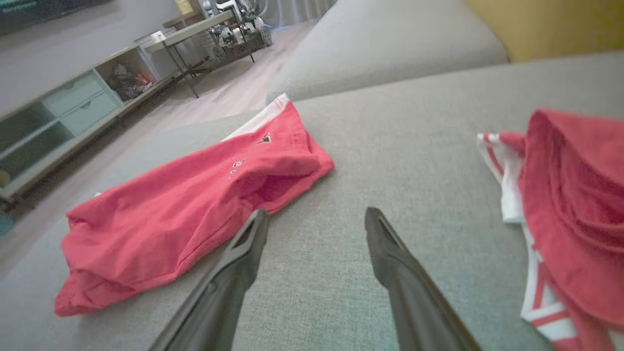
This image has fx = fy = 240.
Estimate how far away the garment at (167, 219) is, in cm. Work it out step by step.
Physical size ≈ 24.9 cm
Opposite edges: (69, 273), (314, 141)
Apparent size = sqrt((314 - 69)^2 + (273 - 141)^2) = 278 px
Depth = focal length * physical size / apparent size = 240 * 24.9 / 278 = 21.5 cm
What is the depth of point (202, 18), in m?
2.502
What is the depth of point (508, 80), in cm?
26.9
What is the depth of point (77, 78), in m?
1.644
